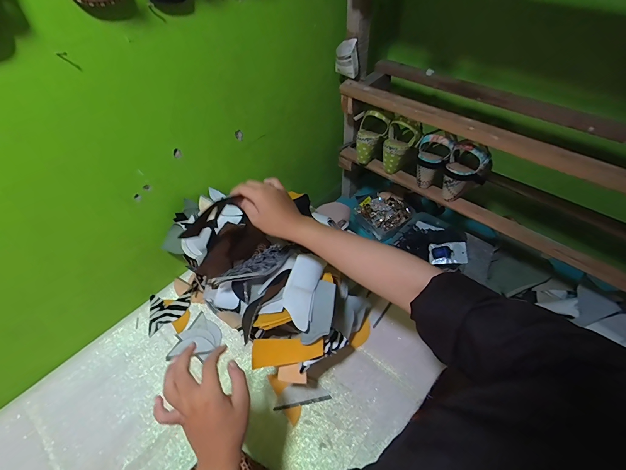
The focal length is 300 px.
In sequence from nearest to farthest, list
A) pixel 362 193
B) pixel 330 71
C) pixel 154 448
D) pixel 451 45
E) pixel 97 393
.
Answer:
pixel 154 448 < pixel 97 393 < pixel 330 71 < pixel 451 45 < pixel 362 193

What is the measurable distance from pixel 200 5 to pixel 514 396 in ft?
2.189

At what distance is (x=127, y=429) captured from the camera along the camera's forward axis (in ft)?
1.871

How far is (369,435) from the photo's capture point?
1.807 feet

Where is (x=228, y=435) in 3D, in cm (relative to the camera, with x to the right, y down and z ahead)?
(-9.5, 22.7, 34.2)

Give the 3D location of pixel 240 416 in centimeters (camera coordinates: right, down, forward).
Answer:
(-8.6, 21.5, 35.8)

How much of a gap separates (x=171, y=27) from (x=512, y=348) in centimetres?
63.1

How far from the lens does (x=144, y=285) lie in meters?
0.741

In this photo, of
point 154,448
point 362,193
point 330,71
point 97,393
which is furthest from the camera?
point 362,193

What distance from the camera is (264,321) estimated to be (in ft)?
1.658

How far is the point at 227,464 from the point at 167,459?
0.972 feet

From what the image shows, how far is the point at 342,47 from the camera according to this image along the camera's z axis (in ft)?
2.448

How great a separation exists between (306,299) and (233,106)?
1.477 feet

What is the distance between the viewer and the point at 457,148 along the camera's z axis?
69.3cm

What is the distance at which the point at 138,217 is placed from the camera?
24.36 inches

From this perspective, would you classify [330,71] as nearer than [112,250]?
No

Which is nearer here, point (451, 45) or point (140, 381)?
point (140, 381)

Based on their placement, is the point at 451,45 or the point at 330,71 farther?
the point at 451,45

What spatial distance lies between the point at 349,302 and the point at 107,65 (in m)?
0.560

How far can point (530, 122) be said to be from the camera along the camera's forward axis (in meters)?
0.701

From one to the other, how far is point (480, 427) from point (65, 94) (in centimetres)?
63.6

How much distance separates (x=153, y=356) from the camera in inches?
25.85

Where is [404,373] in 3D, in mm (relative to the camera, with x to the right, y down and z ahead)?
(188, 284, 619)
